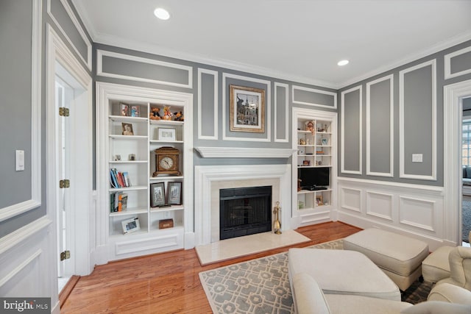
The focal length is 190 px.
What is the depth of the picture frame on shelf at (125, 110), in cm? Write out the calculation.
Edge pixels: (124, 103), (124, 116)
Real size ≈ 17.2 cm
Size in the image = 116 - 103 = 13 px
Distance from the camera = focal length × real size / size in the image = 190 × 17.2 / 13 = 251.4 cm
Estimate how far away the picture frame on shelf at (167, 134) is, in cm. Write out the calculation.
Edge pixels: (157, 135), (175, 135)
Real size ≈ 26.2 cm
Size in the image = 175 - 157 = 18 px
Distance from the camera = focal length × real size / size in the image = 190 × 26.2 / 18 = 276.6 cm
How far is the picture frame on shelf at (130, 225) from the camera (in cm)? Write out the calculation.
Edge pixels: (122, 228), (139, 223)
Real size ≈ 25.0 cm
Size in the image = √((139 - 122)² + (228 - 223)²) = 18 px
Distance from the camera = focal length × real size / size in the image = 190 × 25.0 / 18 = 263.9 cm
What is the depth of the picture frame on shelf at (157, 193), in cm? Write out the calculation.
Edge pixels: (157, 182), (158, 206)
Real size ≈ 33.9 cm
Size in the image = √((158 - 157)² + (206 - 182)²) = 24 px
Distance from the camera = focal length × real size / size in the image = 190 × 33.9 / 24 = 268.4 cm
